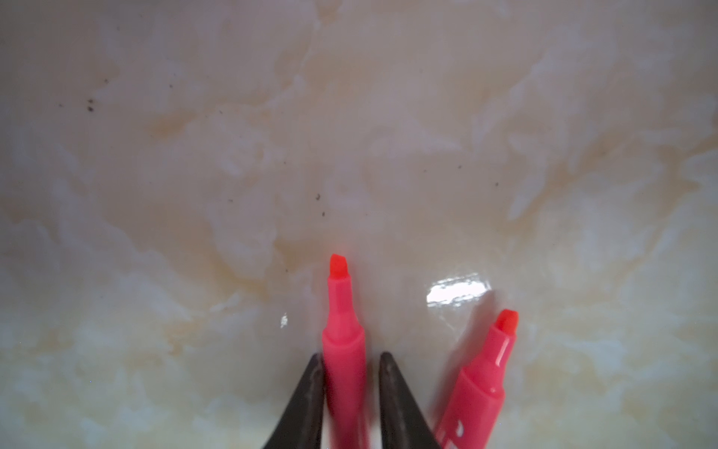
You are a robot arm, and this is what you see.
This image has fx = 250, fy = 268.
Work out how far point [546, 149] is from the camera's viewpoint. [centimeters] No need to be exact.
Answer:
8 centimeters
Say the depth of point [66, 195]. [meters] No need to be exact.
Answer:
0.09 meters
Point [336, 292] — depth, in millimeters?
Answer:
82 millimeters
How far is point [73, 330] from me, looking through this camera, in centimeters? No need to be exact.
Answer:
10 centimeters
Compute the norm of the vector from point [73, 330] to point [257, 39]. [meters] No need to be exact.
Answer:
0.12 meters
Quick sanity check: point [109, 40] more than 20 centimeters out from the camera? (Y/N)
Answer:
N
